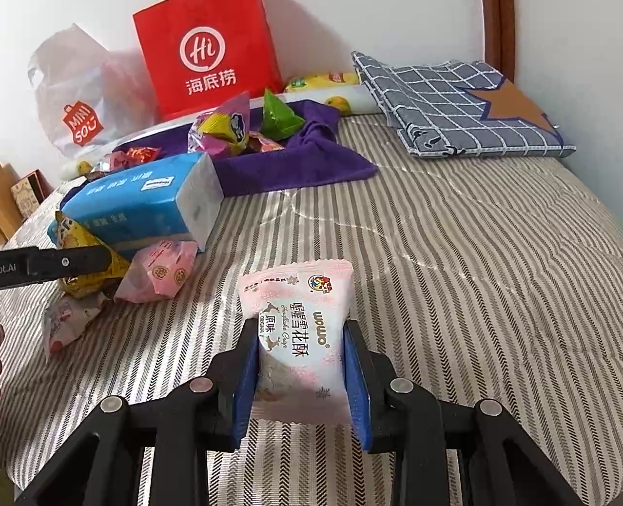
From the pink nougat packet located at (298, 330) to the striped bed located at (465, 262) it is 13 cm.
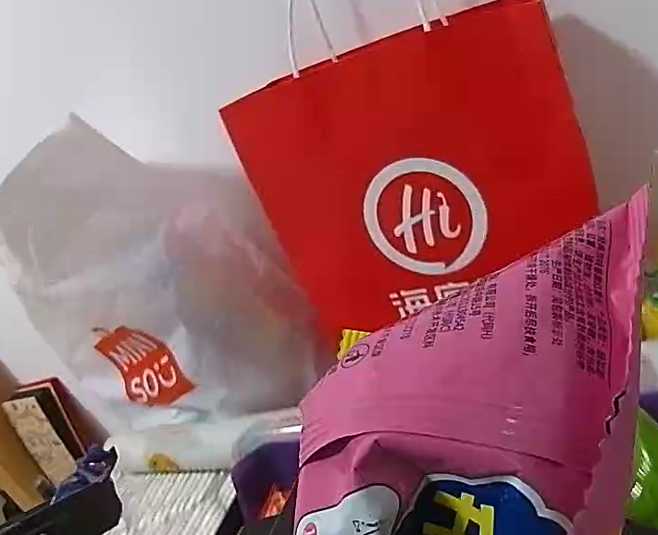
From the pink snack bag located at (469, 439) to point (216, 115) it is 48 cm.
